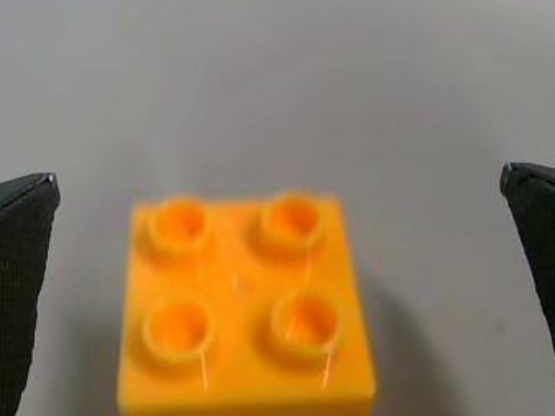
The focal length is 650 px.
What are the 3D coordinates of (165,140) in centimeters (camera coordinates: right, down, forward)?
(-2.7, -1.6, 15.4)

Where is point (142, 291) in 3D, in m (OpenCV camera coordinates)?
(-0.019, 0.011, 0.089)

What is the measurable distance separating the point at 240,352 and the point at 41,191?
0.128 ft

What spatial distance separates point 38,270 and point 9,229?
14mm

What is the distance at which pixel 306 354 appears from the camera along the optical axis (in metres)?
0.083

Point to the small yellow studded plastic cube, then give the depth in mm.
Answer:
(248, 347), 86 mm

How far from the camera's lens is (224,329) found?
0.285ft

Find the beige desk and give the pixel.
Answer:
(389,9)

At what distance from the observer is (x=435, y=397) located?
11.6 cm

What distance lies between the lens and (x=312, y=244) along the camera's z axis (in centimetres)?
9.3

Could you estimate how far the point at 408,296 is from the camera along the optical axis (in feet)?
0.416

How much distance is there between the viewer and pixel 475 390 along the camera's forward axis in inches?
4.58

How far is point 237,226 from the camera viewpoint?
0.097m

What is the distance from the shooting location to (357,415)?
88 millimetres

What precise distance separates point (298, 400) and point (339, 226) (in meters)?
0.027

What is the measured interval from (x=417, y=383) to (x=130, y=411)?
0.057 metres
